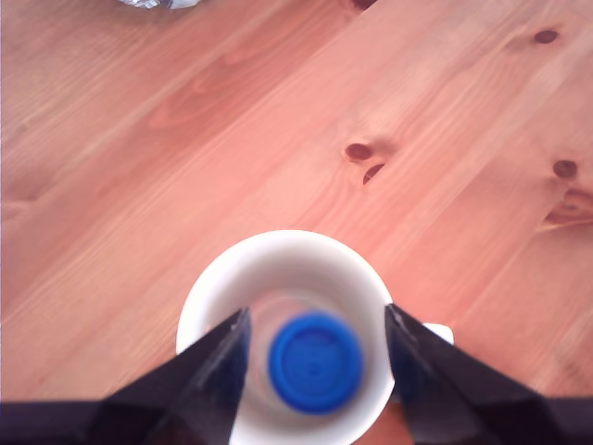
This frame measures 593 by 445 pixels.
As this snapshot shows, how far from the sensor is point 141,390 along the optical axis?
80mm

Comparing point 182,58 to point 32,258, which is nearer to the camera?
point 32,258

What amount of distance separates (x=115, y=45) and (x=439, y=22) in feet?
0.761

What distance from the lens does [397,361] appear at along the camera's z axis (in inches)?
4.35

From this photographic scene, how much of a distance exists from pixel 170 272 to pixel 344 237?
0.341ft

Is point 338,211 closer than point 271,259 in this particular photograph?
No

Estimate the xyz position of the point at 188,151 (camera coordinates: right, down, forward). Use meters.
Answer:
(-0.071, -0.048, 0.270)

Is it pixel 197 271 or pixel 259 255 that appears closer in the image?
pixel 259 255

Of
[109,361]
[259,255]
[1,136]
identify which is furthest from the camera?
[1,136]

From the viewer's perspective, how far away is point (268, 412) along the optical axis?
0.186 m

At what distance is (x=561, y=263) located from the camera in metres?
0.243

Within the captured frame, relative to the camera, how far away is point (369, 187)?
0.854 ft

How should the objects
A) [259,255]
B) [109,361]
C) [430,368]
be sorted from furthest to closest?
[109,361] > [259,255] > [430,368]

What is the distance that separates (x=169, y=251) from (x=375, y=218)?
0.410 feet

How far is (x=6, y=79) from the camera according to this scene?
0.950ft

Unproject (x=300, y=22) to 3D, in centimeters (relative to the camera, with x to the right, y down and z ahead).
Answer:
(0.1, -14.7, 30.4)

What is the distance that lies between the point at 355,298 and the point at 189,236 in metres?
0.118

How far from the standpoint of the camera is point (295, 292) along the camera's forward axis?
8.52 inches

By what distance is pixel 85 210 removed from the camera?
0.257 metres

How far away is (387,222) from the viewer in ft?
0.828

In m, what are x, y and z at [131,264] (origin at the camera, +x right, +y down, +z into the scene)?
(-0.098, 0.023, 0.245)

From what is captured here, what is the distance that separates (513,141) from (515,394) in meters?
0.235

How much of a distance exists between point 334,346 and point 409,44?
8.78 inches
